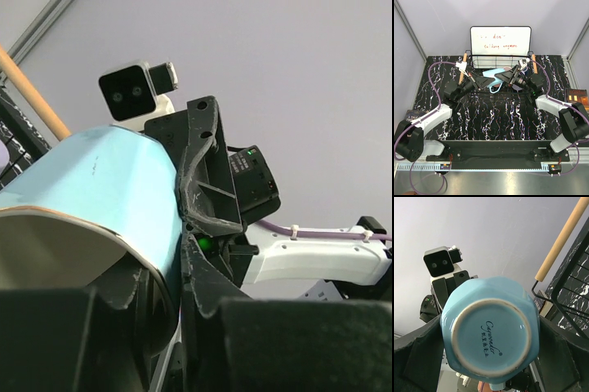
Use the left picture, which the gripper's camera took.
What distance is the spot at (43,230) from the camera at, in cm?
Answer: 13.8 cm
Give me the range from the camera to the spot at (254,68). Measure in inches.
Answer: 27.9 in
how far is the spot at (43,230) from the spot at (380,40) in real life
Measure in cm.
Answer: 76.2 cm
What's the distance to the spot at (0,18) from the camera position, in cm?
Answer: 63.8 cm
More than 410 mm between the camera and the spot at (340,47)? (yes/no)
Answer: yes
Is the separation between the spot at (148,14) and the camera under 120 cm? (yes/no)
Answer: yes
